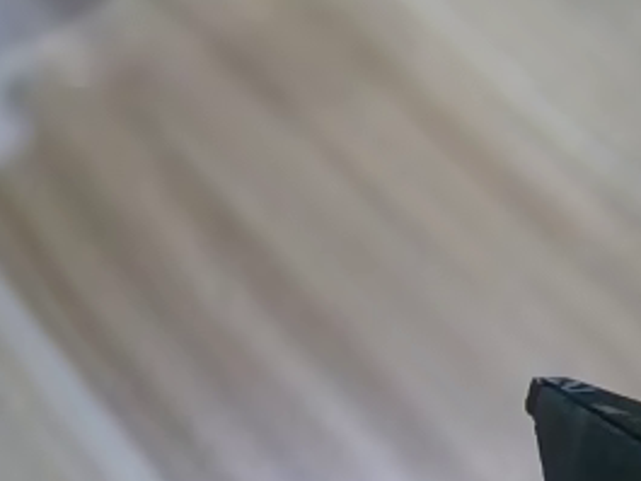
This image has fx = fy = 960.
[request] I want to know how far the spot at pixel [308, 259] is from the spot at pixel [102, 15]. Answer in cm. Just the number.
[reply] 9.6
[request] camera-to-spot at pixel [102, 15] minus camera-to-spot at pixel [39, 279]? Answer in cm. Just the number.
[reply] 4.1
[request] What's the depth to the spot at pixel [37, 51]? Answer in cm. Just the number.
[reply] 26.6
[request] Kindly provide the distance between the spot at pixel [39, 279] and the spot at pixel [247, 148]. Answer in cm. Just the number.
[reply] 6.4
[request] From this vantage point, how far off is the spot at pixel [247, 148]? Answer in cm. Just the number.
[reply] 25.5
